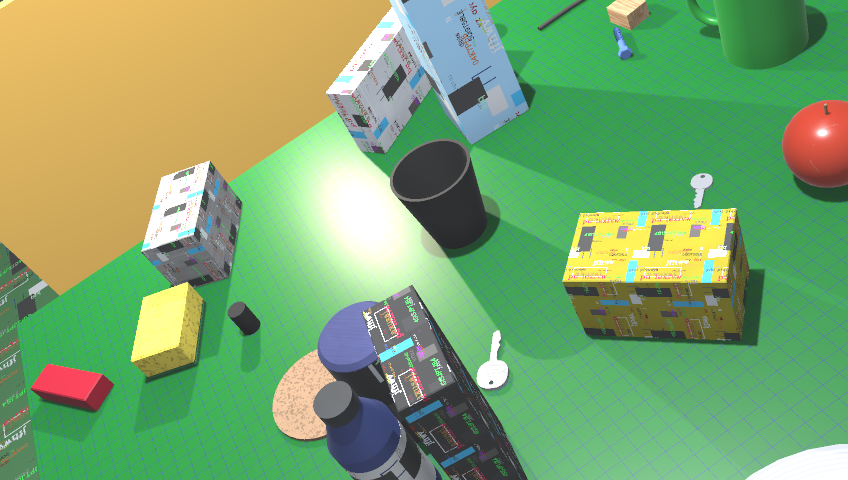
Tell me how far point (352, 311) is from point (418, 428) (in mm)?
168

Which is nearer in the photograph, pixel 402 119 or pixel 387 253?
pixel 387 253

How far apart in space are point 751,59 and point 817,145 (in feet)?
0.620

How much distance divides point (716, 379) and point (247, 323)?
458 millimetres

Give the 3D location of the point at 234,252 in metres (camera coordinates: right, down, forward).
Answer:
(-0.214, 0.014, 1.014)

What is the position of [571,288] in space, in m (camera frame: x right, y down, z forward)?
(0.116, 0.038, 0.706)

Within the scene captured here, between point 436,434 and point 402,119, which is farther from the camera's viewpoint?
point 402,119

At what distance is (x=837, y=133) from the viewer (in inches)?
27.87

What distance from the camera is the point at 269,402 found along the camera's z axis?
84.3 cm

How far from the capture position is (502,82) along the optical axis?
3.090 feet

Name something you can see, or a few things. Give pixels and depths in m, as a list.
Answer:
- key [701, 187]: 0.806 m
- box [380, 87]: 0.999 m

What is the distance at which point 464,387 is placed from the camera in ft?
1.889

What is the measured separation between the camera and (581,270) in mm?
701

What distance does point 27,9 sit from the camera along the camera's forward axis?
110.8cm

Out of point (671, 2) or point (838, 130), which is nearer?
point (838, 130)

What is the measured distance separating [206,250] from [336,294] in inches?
6.24

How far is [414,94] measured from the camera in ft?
3.441

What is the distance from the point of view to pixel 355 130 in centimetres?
101.5
